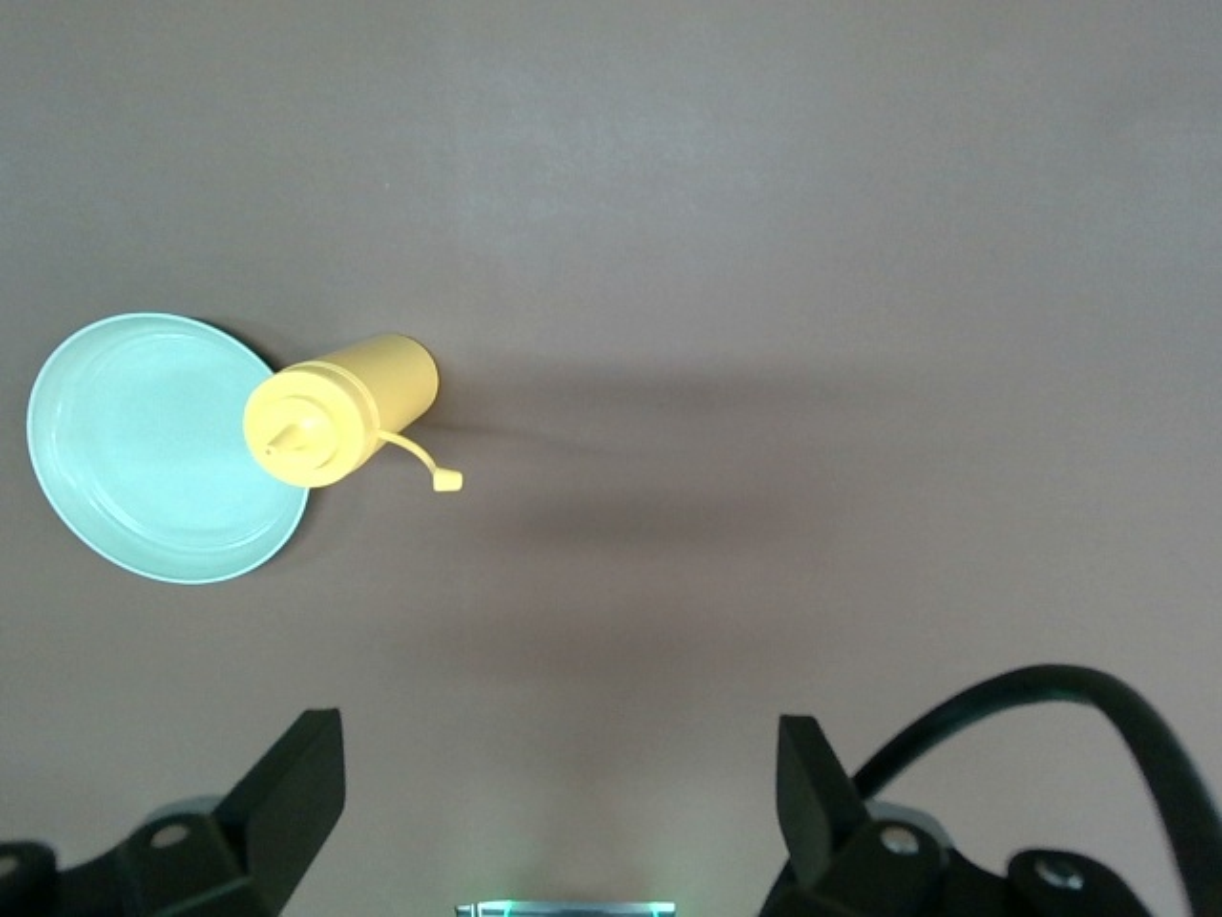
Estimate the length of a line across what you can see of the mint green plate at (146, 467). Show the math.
Actual size ≈ 19.7 cm
Edge pixels: (120, 316), (201, 581)
Size in pixels = √((201 - 120)² + (581 - 316)²) = 277 px
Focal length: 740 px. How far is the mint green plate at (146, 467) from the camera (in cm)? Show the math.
Distance = focal length · actual size / size in pixels = 740 · 19.7 / 277 = 52.6 cm
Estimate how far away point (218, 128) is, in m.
0.484
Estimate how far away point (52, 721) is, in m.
0.609
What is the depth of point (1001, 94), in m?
0.478
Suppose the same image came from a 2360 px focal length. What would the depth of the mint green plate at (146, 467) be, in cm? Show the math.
Distance = focal length · actual size / size in pixels = 2360 · 19.7 / 277 = 167.8 cm
